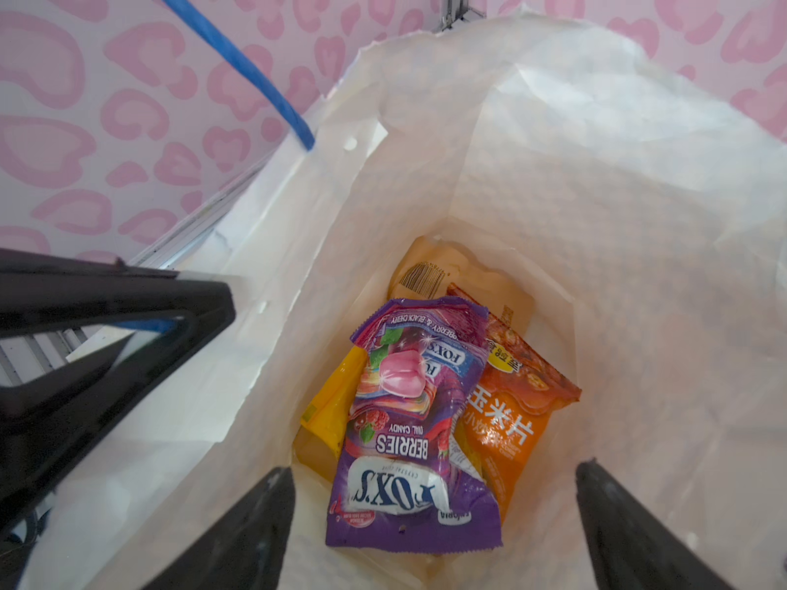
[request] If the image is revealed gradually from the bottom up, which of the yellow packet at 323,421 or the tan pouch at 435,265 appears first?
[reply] the yellow packet
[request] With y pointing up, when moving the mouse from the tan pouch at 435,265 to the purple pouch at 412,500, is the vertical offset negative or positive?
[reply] negative
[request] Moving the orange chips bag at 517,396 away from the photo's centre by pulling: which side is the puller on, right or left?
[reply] right
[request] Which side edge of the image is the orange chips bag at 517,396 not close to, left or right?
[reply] left
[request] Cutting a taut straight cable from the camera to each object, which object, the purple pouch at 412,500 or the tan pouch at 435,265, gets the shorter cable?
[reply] the purple pouch
